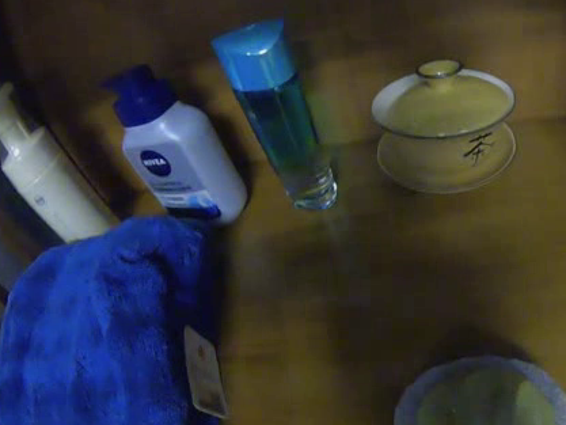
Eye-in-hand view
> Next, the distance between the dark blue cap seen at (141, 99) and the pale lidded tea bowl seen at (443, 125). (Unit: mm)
176
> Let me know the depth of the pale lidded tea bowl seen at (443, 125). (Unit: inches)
9.0
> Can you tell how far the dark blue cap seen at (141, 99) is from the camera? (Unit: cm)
24.7
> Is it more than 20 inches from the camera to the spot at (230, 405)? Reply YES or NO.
NO
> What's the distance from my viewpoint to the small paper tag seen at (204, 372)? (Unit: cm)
21.5
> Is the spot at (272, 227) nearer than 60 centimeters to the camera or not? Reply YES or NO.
YES
